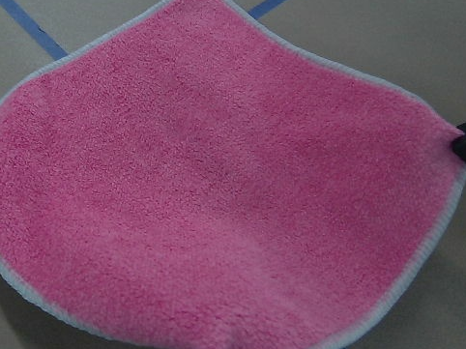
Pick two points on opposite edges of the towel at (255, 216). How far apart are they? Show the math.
True size ≈ 24.8 cm
Endpoints: (13, 89), (400, 293)
Size in pixels = √((400 − 13)² + (293 − 89)²) = 437 px
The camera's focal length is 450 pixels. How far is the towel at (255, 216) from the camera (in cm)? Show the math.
Distance = focal length × true size / size in pixels = 450 × 24.8 / 437 = 25.5 cm
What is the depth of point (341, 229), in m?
0.230
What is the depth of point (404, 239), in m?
0.219
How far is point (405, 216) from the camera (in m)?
0.222
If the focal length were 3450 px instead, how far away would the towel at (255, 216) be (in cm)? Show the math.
Distance = focal length × true size / size in pixels = 3450 × 24.8 / 437 = 195.8 cm
